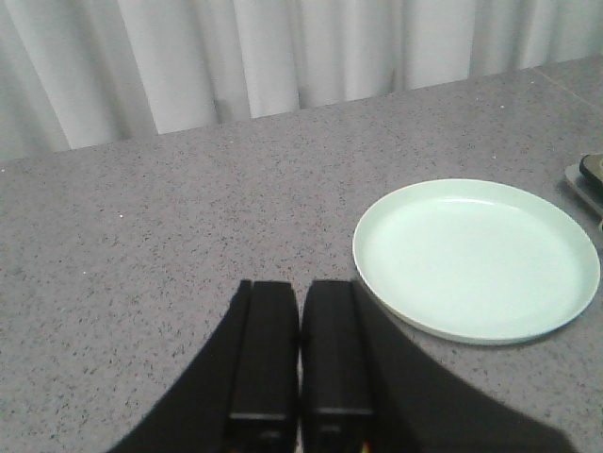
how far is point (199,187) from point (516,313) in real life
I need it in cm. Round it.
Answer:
Measured in 3D, the distance from point (516,313) to point (199,187) is 34 centimeters.
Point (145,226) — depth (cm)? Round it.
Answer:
From the lens, point (145,226) is about 47 centimeters away.
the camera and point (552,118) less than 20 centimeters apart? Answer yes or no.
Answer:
No
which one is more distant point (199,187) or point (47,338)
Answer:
Checking point (199,187) against point (47,338), the farther from the camera turns out to be point (199,187).
